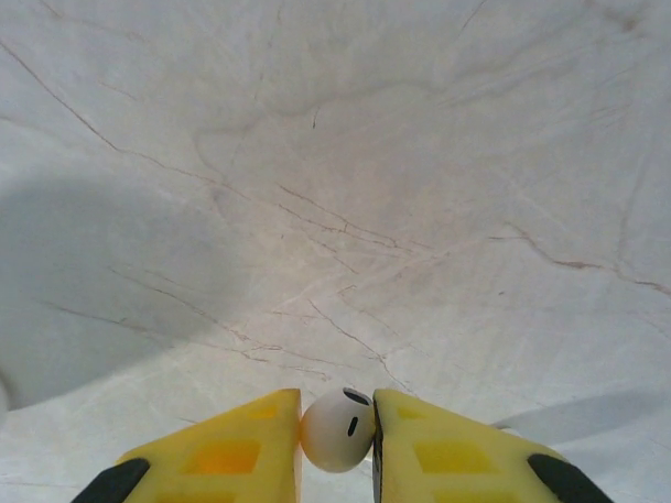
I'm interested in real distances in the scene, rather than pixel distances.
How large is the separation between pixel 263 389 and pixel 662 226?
0.372 feet

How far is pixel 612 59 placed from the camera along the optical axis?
0.085 metres

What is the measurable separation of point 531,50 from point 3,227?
0.123m

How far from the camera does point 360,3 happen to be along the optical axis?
8.0 cm

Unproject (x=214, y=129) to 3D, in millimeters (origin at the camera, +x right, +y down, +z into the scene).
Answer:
(-25, -26, 90)

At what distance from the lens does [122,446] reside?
0.461 feet

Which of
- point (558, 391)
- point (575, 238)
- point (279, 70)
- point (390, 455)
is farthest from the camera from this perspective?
point (558, 391)

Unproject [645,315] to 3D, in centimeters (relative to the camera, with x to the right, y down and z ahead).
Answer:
(8.4, 1.7, 11.8)

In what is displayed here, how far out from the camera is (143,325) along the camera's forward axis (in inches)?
4.56

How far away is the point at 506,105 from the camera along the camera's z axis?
0.089 metres

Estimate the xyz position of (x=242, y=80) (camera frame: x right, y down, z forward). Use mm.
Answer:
(-18, -34, 86)

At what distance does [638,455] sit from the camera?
148mm

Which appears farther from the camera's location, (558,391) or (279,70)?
(558,391)

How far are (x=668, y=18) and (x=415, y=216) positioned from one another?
0.197 ft

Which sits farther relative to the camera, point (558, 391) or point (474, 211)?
point (558, 391)

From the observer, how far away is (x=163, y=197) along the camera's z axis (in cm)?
9.8

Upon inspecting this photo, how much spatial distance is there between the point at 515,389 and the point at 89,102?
0.440ft

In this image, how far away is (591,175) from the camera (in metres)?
0.097

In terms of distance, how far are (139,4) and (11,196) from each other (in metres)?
0.053

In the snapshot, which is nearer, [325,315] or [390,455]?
[390,455]

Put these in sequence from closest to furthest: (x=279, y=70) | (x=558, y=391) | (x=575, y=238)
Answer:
(x=279, y=70) < (x=575, y=238) < (x=558, y=391)

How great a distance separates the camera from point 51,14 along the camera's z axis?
0.079 meters
